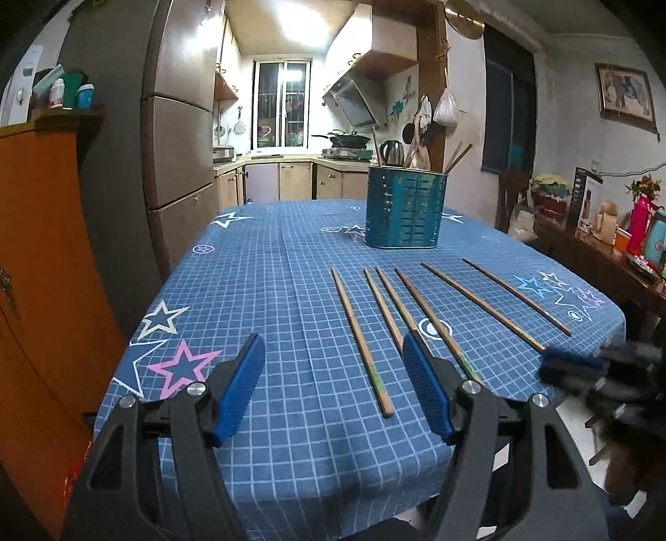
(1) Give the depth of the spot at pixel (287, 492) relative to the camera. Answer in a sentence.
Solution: The estimated depth of the spot at pixel (287, 492) from the camera is 0.105 m.
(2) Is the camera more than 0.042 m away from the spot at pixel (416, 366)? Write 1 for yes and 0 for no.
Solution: 1
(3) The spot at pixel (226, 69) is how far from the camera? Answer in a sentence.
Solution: The distance between the camera and the spot at pixel (226, 69) comes out to 1.659 m.
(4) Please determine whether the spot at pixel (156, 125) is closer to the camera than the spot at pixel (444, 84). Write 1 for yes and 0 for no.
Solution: 1
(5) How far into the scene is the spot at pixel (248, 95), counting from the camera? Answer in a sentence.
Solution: The range from the camera to the spot at pixel (248, 95) is 2.577 m.
